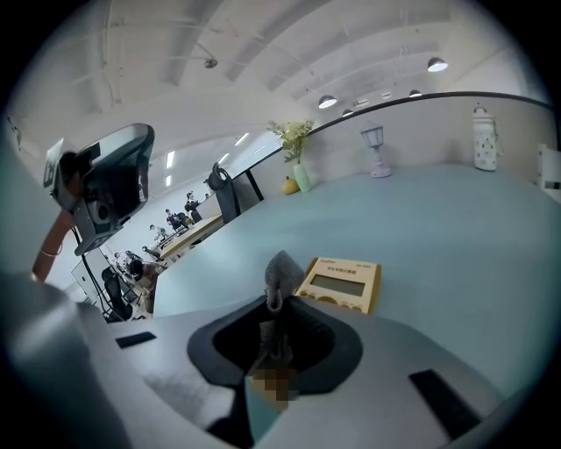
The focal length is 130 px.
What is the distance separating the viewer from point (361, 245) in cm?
17.5

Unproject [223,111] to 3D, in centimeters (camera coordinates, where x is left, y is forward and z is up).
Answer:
(126.5, 221.5, 256.1)

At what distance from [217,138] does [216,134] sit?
0.20 metres

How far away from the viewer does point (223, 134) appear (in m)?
2.35

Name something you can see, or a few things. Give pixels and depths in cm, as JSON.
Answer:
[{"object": "grey cloth", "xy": [281, 272], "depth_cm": 10.3}, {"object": "calculator", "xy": [343, 285], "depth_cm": 11.5}]

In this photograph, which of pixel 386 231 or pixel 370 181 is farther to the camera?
pixel 370 181

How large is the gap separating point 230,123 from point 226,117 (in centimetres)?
16.4

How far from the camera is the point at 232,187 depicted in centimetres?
81.9

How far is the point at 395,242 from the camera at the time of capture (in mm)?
149

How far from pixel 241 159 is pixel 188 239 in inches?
229.86

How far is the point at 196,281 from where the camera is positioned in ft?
0.90

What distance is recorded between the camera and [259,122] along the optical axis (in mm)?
2879

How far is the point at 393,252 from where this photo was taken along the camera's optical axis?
139 millimetres

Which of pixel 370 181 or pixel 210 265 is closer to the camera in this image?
pixel 210 265

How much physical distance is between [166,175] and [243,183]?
4.76 meters

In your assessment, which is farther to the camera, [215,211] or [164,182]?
[164,182]

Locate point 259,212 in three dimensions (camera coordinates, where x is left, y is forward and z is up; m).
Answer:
(0.104, 0.603, 0.071)

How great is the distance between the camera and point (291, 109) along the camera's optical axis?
355.9 cm
